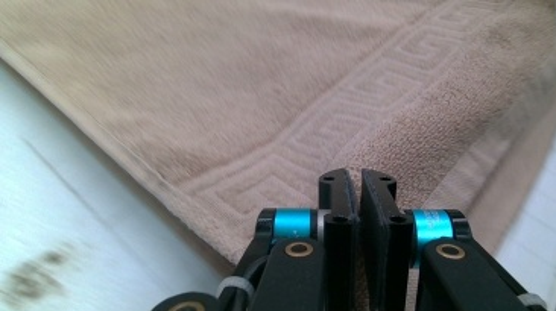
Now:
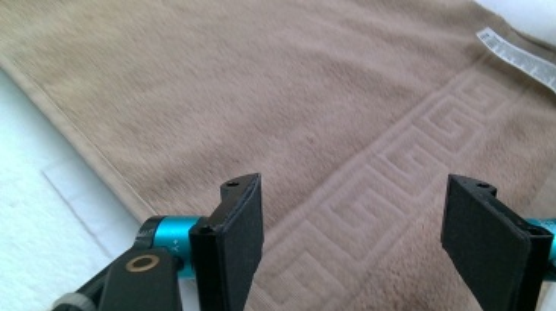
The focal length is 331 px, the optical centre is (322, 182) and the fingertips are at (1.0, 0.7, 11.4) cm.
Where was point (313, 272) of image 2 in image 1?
[280, 189]
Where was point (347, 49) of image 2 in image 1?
[315, 5]
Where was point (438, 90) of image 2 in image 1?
[412, 23]
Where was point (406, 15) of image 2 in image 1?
out of view
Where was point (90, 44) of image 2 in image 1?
[61, 15]
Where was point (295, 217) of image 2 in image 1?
[262, 151]
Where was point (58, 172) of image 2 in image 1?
[38, 135]
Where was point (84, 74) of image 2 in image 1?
[57, 42]
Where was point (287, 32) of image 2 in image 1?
out of view
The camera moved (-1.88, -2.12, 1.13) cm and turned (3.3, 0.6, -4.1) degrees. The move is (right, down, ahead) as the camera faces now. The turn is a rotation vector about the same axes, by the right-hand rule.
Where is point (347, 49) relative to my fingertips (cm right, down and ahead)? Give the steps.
Match in image 1: (315, 5)
Lens distortion: small
Without the rotation = (315, 5) rotated by (-3.3, -0.6, 4.1) degrees = (323, 29)
Shift in x = 323 − 347 = -24 px
Pixels from centre = 323 − 322 = 1 px
Depth = (focal length × move right − pixels from centre × move ahead) ÷ shift = (331 × (-1.88) − 1 × 1.13) ÷ (-24) = (-622.28 − 1.13) ÷ (-24) = -623.41 ÷ (-24) = 26.0 cm
Right of the camera = (x − centre x) × depth ÷ focal length = (347 − 322) × 26.0 ÷ 331 = 2.0 cm
Down from the camera = (y − centre y) × depth ÷ focal length = (49 − 182) × 26.0 ÷ 331 = -10.4 cm
From the fingertips = (right, down, depth) − fingertips = (2.0, -10.4, 26.0) − (1.0, 0.7, 11.4) = (1.0, -11.1, 14.6) cm
Between the fingers? no
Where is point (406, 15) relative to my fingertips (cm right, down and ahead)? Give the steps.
Match in image 1: out of view, so can't triangulate
Depth ≈ 30.1 cm
Right of the camera = (x − centre x) × depth ÷ focal length = (406 − 322) × 30.1 ÷ 331 = 7.6 cm
Down from the camera = (y − centre y) × depth ÷ focal length = (15 − 182) × 30.1 ÷ 331 = -15.2 cm
From the fingertips = (right, down, depth) − fingertips = (7.6, -15.2, 30.1) − (1.0, 0.7, 11.4) = (6.6, -15.9, 18.7) cm
Between the fingers? no
